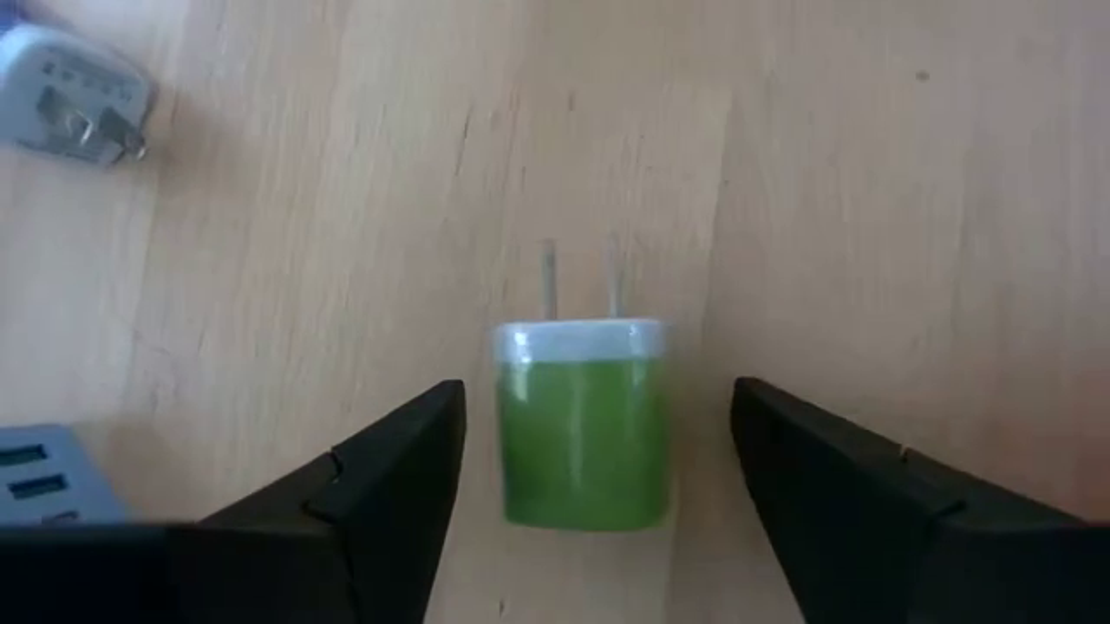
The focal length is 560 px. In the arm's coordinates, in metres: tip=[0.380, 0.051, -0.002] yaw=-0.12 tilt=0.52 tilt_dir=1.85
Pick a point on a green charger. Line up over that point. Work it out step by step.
Green charger: pixel (585, 422)
Spot straight below the gripper: (607, 404)
Gap right in the picture ≈ -0.002 m
Gap up in the picture ≈ -0.001 m
Picture right, in the arm's axes = (cos(yaw), sin(yaw)) = (cos(-0.12), sin(-0.12)) = (0.993, -0.120)
Picture up, in the arm's axes = (-sin(yaw), cos(yaw)) = (0.120, 0.993)
Move = gap right · picture right + gap up · picture up = -0.002 · (0.993, -0.120) + (-0.001) · (0.120, 0.993) = (-0.002, -0.001) m
Goal = tip + move = (0.380, 0.051) + (-0.002, -0.001) = (0.378, 0.050) m
Distance to move = √((-0.002)² + (-0.001)²) = 0.002 m
Lined up already (within 0.02 m)? 0.002 < 0.02, so yes
